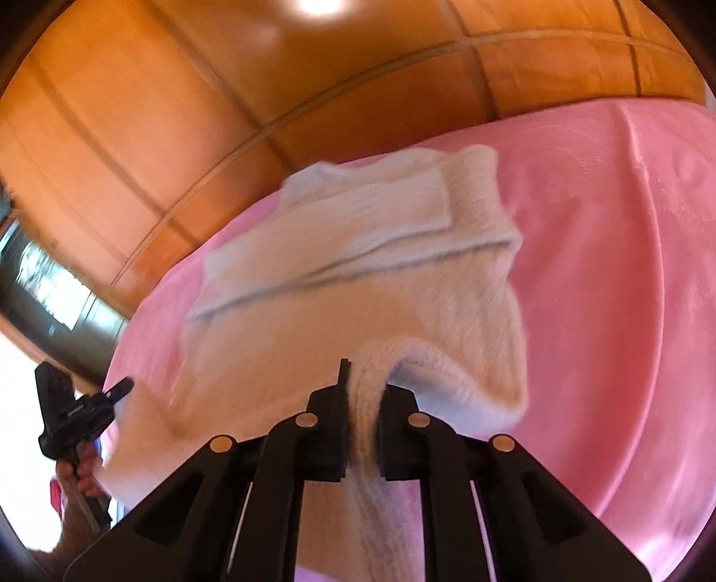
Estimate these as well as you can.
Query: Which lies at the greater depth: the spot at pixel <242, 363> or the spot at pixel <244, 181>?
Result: The spot at pixel <244, 181>.
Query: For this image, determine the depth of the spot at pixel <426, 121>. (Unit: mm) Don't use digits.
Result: Four hundred four millimetres.
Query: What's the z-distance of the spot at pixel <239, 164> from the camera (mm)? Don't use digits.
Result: Five hundred thirteen millimetres.
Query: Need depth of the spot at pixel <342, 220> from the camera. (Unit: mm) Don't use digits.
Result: Two hundred eighty millimetres.
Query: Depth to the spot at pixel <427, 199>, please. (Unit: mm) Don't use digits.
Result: Two hundred thirty-six millimetres.
